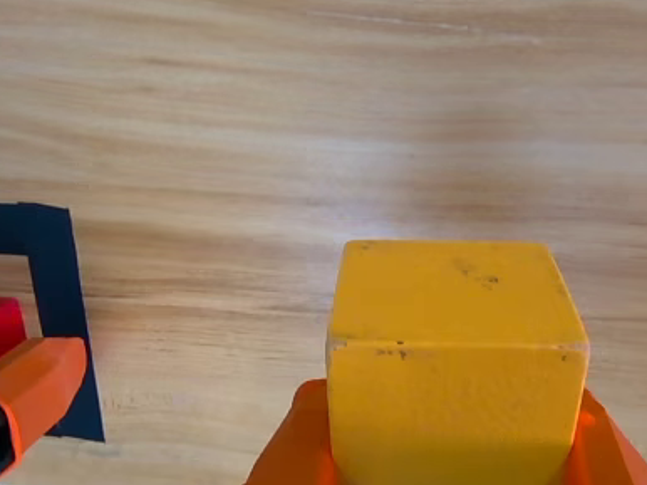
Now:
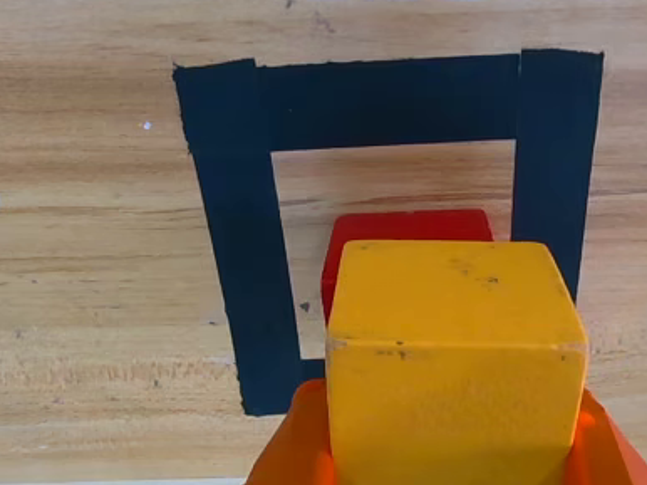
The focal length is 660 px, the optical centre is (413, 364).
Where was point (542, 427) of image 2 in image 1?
moved
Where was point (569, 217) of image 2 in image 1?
[73, 309]
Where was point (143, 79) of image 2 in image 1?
out of view
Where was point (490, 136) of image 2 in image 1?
[11, 252]
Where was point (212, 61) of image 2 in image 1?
out of view
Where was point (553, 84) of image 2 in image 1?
[43, 224]
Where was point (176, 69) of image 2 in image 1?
out of view
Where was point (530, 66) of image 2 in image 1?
[26, 212]
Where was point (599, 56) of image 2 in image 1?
[66, 210]
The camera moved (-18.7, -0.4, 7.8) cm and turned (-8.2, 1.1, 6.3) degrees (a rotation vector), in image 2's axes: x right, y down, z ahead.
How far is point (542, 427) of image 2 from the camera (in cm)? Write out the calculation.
Match in image 1: it moved, so can't triangulate
Depth ~ 11.5 cm
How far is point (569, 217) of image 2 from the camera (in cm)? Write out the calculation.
Match in image 1: (73, 309)
Lens distortion: small
Corrected for the turn = (73, 309) rotated by (8.2, -1.1, -6.3) degrees = (41, 251)
Shift in x = 41 - 569 = -528 px
Pixels from centre = 41 - 413 = -372 px
Depth = (focal length * move right - pixels from centre * move ahead) / shift = (660 * (-18.7) - (-372) * 7.8) / (-528) = (-12342 - (-2901.6)) / (-528) = -9440.4 / (-528) = 17.9 cm
